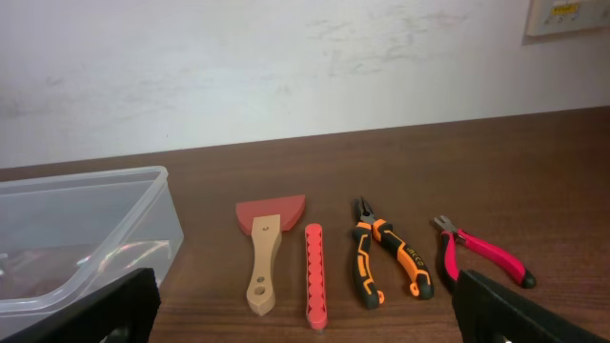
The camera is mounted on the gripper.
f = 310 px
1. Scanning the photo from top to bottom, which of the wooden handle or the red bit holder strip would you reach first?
The wooden handle
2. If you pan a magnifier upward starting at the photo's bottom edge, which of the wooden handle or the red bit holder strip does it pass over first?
The red bit holder strip
